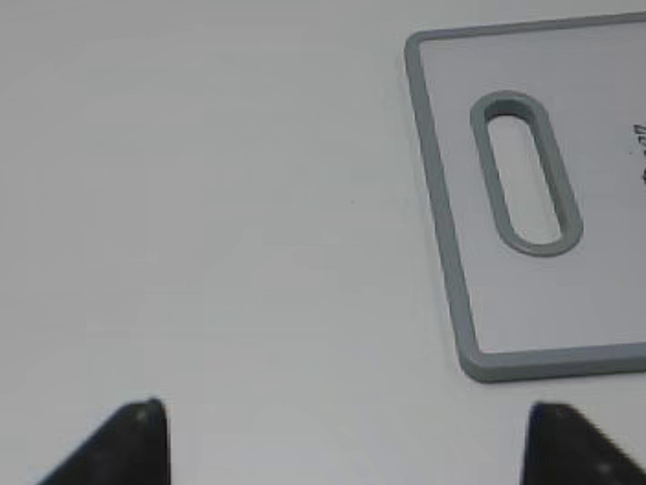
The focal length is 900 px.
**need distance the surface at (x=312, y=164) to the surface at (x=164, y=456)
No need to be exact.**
36 centimetres

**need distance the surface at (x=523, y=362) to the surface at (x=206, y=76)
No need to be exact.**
25 centimetres

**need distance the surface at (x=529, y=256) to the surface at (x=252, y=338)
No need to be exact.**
13 centimetres

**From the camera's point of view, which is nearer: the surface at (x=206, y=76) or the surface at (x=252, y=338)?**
the surface at (x=252, y=338)

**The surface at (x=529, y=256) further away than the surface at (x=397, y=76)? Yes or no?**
no

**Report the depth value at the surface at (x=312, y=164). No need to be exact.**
47 centimetres

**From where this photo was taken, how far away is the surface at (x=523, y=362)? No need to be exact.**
38 centimetres

